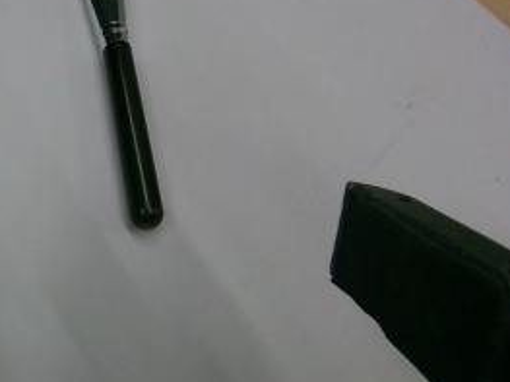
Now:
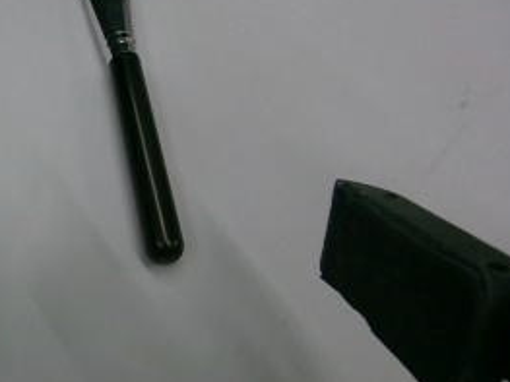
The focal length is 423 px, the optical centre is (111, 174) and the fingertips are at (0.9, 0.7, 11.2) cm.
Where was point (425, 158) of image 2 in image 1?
[374, 150]
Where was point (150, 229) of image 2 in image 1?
[135, 200]
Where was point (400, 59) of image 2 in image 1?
[360, 62]
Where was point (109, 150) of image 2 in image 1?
[101, 130]
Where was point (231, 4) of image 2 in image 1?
[215, 2]
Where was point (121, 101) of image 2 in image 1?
[113, 87]
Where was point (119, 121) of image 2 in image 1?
[110, 104]
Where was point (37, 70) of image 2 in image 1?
[37, 54]
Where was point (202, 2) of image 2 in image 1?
out of view
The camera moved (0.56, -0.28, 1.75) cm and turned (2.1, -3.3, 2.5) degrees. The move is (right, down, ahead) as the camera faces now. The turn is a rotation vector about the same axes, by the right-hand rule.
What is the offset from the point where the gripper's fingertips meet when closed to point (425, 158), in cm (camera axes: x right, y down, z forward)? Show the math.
In image 1: (374, 150)
Lens distortion: small
With the camera's turn undone = (374, 150) rotated by (-2.1, 3.3, -2.5) degrees = (407, 152)
Disparity in x = 407 - 425 = -18 px
Pixels from centre = 407 - 111 = 296 px
Depth = (focal length * move right - pixels from centre * move ahead) / disparity = (423 * 0.56 - 296 * 1.75) / (-18) = (236.88 - 518) / (-18) = -281.12 / (-18) = 15.6 cm
Right of the camera = (x - centre x) * depth / focal length = (425 - 111) * 15.6 / 423 = 11.6 cm
Down from the camera = (y - centre y) * depth / focal length = (158 - 174) * 15.6 / 423 = -0.6 cm
Offset = (right, down, depth) - fingertips = (11.6, -0.6, 15.6) - (0.9, 0.7, 11.2) = (10.7, -1.3, 4.4) cm
Between the fingers? no
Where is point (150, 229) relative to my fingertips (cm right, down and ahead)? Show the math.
In image 1: (135, 200)
Lens distortion: small
With the camera's turn undone = (135, 200) rotated by (-2.1, 3.3, -2.5) degrees = (161, 214)
Disparity in y = 214 - 229 = -15 px
Pixels from centre = 214 - 174 = 40 px
Depth = (focal length * move down - pixels from centre * move ahead) / disparity = (423 * (-0.28) - 40 * 1.75) / (-15) = (-118.44 - 70) / (-15) = -188.44 / (-15) = 12.6 cm
Right of the camera = (x - centre x) * depth / focal length = (150 - 111) * 12.6 / 423 = 1.2 cm
Down from the camera = (y - centre y) * depth / focal length = (229 - 174) * 12.6 / 423 = 1.6 cm
Offset = (right, down, depth) - fingertips = (1.2, 1.6, 12.6) - (0.9, 0.7, 11.2) = (0.3, 0.9, 1.4) cm
Between the fingers? maybe
